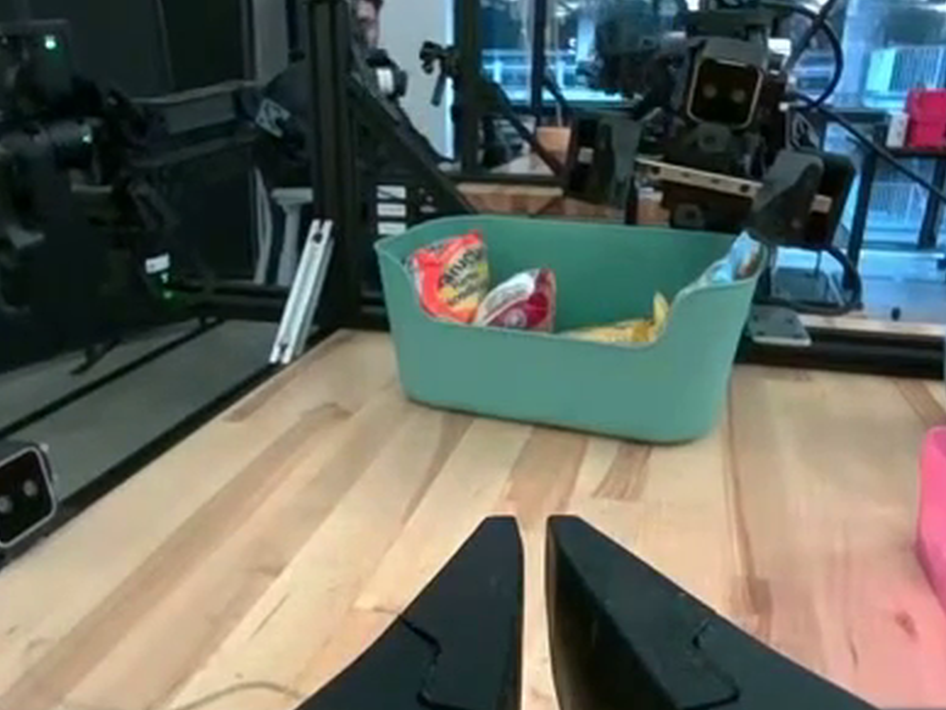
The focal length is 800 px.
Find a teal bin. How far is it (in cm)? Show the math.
Position in the image: (642, 391)
Opposite edges: (389, 308), (736, 343)
Apparent span = sqrt((736 - 389)^2 + (343 - 308)^2) = 349 px
Actual span ≈ 24.8 cm
Depth = focal length * actual span / apparent span = 800 * 24.8 / 349 = 56.8 cm
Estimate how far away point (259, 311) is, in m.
0.83
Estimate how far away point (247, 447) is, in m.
0.55
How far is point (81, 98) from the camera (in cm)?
73.8
